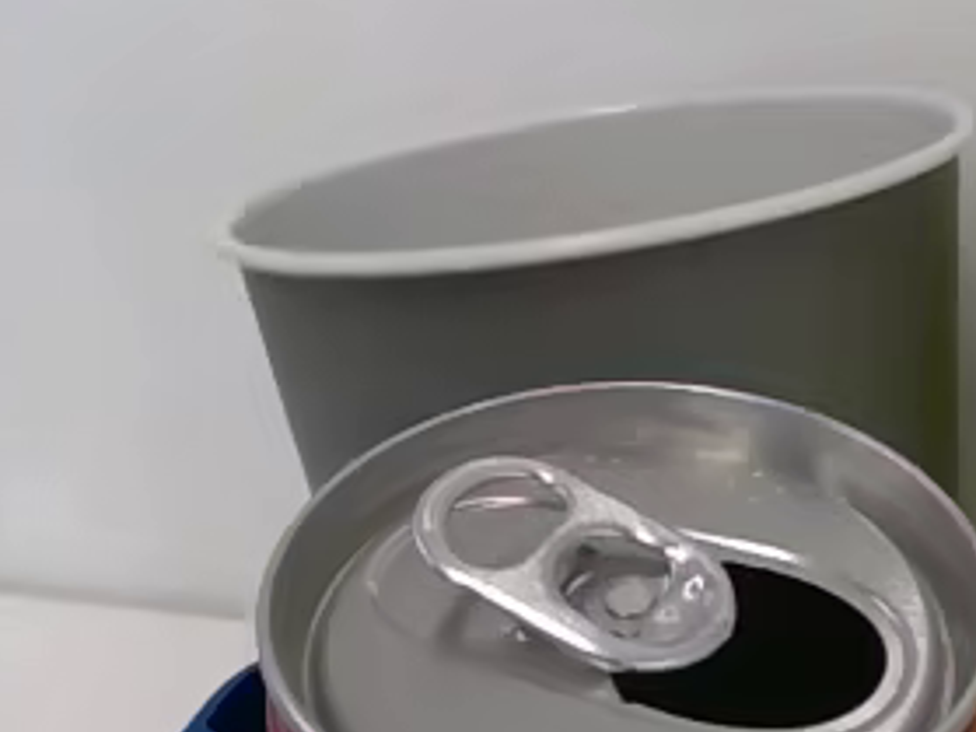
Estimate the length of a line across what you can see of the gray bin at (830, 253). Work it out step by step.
Physical size ~ 17.1 cm
Edge pixels: (246, 286), (956, 290)
Apparent size = sqrt((956 - 246)**2 + (290 - 286)**2) = 710 px
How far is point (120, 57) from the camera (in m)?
0.564
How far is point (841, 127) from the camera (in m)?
0.417
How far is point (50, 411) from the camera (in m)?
0.639
